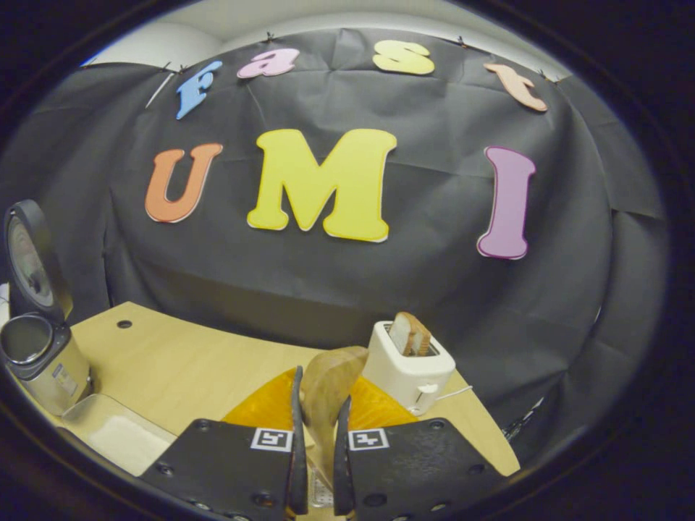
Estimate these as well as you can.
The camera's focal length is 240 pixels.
Between the white toaster at (408,365) and the spoon at (329,387), the object deeper in the scene is the white toaster.
Looking through the camera, the spot at (515,273) is about 48.7 cm away.
As far as I can tell, the spot at (267,370) is 46.2 cm from the camera.
As for the spot at (159,204) and the spot at (382,147), the farther away is the spot at (159,204).
As far as I can tell, the spot at (116,343) is 36.4 cm from the camera.
The camera's distance to the spot at (146,307) comes out to 65.4 cm.
The distance between the lens and the spot at (205,315) is 61.9 cm.
